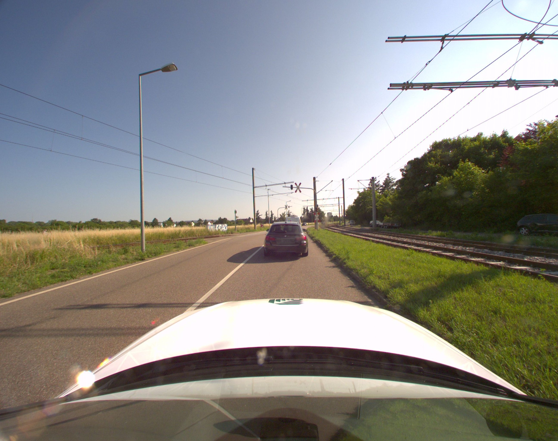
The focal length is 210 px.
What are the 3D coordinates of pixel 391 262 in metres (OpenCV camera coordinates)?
(2.91, 1.14, 5.58)

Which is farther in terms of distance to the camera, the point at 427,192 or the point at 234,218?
the point at 234,218

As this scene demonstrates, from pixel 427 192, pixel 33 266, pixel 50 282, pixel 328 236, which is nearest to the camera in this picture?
pixel 50 282

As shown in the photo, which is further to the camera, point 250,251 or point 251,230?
point 251,230

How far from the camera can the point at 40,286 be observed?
16.4 feet

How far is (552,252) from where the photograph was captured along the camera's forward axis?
796 cm

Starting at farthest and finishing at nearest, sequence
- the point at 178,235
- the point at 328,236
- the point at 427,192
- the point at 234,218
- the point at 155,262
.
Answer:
the point at 234,218
the point at 427,192
the point at 178,235
the point at 328,236
the point at 155,262

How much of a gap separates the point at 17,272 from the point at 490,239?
19536mm

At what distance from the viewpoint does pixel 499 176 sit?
20.0 meters

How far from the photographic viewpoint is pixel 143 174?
31.7 ft

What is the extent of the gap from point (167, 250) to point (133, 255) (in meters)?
1.59

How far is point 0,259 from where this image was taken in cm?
551

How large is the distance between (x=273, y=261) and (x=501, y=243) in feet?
37.7

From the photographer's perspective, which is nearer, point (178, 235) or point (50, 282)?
point (50, 282)

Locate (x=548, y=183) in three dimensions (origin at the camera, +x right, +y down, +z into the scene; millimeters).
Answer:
(22555, -3023, 17743)

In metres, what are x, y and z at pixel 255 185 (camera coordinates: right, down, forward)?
(-4.81, -5.80, 36.09)

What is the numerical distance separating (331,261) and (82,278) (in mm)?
7521

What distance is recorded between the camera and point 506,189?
1803 cm

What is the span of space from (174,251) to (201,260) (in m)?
3.16

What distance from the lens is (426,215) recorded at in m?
26.7

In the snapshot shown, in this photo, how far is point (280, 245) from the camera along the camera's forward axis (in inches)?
313

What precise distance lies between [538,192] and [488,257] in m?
15.2

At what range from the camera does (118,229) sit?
56.6 feet
